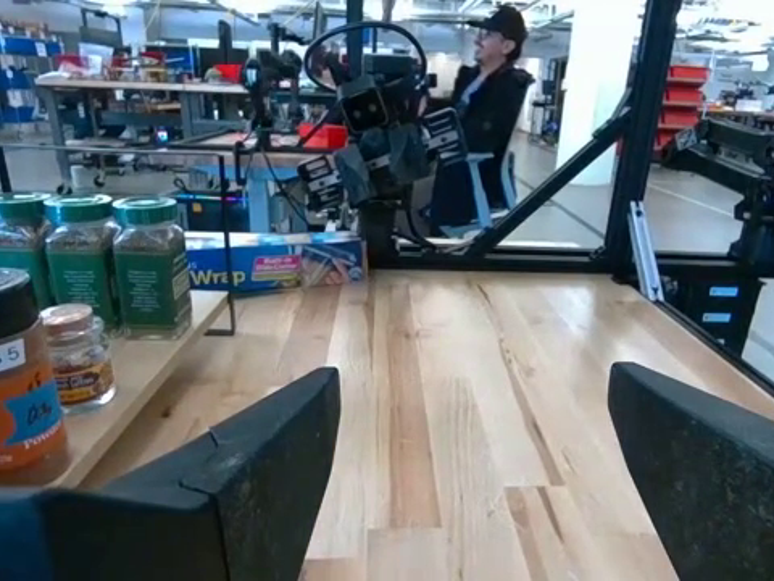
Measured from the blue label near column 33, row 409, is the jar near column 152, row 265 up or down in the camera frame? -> up
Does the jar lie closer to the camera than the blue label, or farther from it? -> farther
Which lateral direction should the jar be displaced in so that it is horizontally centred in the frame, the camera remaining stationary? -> right
